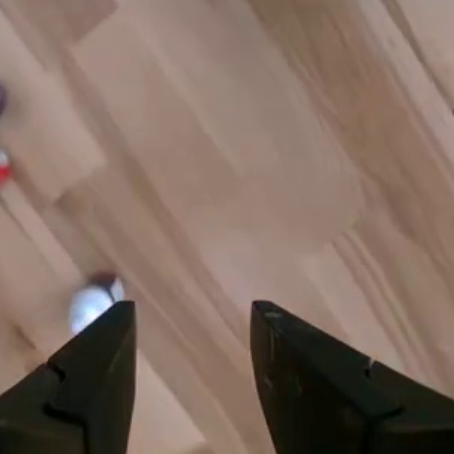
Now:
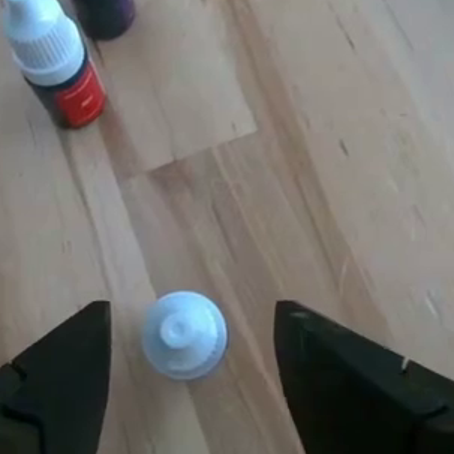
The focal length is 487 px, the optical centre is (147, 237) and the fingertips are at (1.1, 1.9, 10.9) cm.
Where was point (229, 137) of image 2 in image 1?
[92, 167]
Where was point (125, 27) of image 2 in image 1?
[2, 105]
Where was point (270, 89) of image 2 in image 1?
[107, 127]
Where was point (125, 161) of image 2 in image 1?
[36, 198]
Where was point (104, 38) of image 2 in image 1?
out of view
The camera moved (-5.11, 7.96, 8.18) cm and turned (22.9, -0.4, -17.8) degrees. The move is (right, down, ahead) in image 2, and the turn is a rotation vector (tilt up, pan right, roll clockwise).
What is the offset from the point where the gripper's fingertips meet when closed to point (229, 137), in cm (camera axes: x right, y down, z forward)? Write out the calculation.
Match in image 1: (92, 167)
Lens distortion: small
Corrected for the turn = (92, 167) rotated by (-22.9, 0.4, 17.8) degrees = (88, 348)
Shift in y = 348 - 137 = 211 px
Pixels from centre = 348 - 237 = 111 px
Depth = (focal length × move down - pixels from centre × move ahead) / shift = (487 × 7.96 - 111 × 8.18) / 211 = (3876.52 - 907.98) / 211 = 2968.54 / 211 = 14.1 cm
Right of the camera = (x - centre x) × depth / focal length = (229 - 147) × 14.1 / 487 = 2.4 cm
Down from the camera = (y - centre y) × depth / focal length = (137 - 237) × 14.1 / 487 = -2.9 cm
Offset = (right, down, depth) - fingertips = (2.4, -2.9, 14.1) - (1.1, 1.9, 10.9) = (1.3, -4.8, 3.2) cm
Would the fingertips close on that exact spot? no
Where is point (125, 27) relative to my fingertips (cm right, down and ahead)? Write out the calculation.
Match in image 1: (2, 105)
Lens distortion: small
Corrected for the turn = (2, 105) rotated by (-22.9, 0.4, 17.8) degrees = (27, 264)
Shift in y = 264 - 27 = 237 px
Pixels from centre = 264 - 237 = 27 px
Depth = (focal length × move down - pixels from centre × move ahead) / shift = (487 × 7.96 - 27 × 8.18) / 237 = (3876.52 - 220.86) / 237 = 3655.66 / 237 = 15.4 cm
Right of the camera = (x - centre x) × depth / focal length = (125 - 147) × 15.4 / 487 = -0.7 cm
Down from the camera = (y - centre y) × depth / focal length = (27 - 237) × 15.4 / 487 = -6.6 cm
Offset = (right, down, depth) - fingertips = (-0.7, -6.6, 15.4) - (1.1, 1.9, 10.9) = (-1.8, -8.5, 4.5) cm
Would the fingertips close on that exact spot? no
